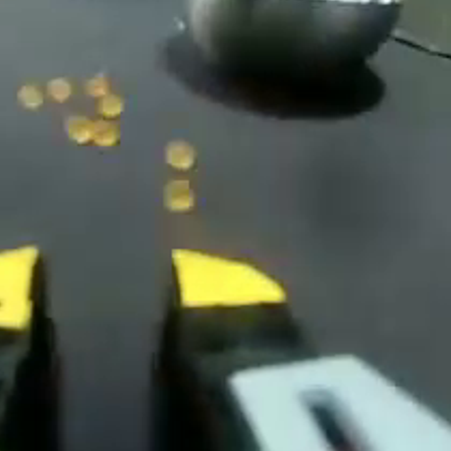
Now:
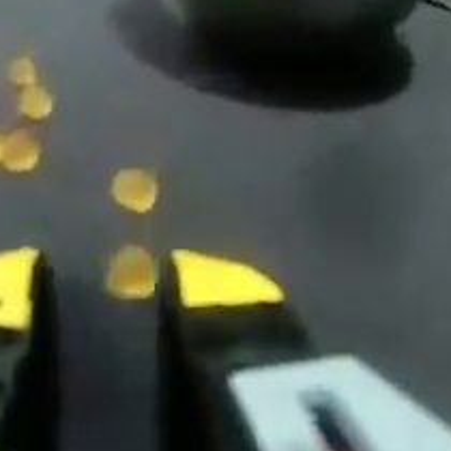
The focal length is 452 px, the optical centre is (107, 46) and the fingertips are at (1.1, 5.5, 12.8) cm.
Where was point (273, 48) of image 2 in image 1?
[280, 80]
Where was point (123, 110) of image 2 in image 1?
[172, 117]
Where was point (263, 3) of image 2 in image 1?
[270, 47]
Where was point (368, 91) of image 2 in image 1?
[362, 116]
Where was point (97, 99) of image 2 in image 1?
[147, 114]
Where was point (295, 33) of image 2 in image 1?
[296, 70]
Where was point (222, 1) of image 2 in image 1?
[241, 45]
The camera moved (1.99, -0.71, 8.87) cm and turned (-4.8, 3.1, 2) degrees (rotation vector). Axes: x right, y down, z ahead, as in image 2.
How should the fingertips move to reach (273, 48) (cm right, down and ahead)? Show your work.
In image 1: (280, 80)
Lens distortion: too large to triangulate
Depth: about 21.3 cm
Right of the camera: about 8.2 cm
Down from the camera: about 0.1 cm
Offset = (right, down, depth) - fingertips = (8.2, 0.1, 21.3) - (1.1, 5.5, 12.8) = (7.1, -5.4, 8.5) cm
If I closed now, would that point be between the fingertips? no
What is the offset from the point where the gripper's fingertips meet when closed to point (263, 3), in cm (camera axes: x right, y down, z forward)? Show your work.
In image 1: (270, 47)
Lens distortion: too large to triangulate
Depth: about 19.1 cm
Right of the camera: about 6.9 cm
Down from the camera: about -1.9 cm
Offset = (right, down, depth) - fingertips = (6.9, -1.9, 19.1) - (1.1, 5.5, 12.8) = (5.8, -7.4, 6.3) cm
If I closed now, would that point be between the fingertips? no
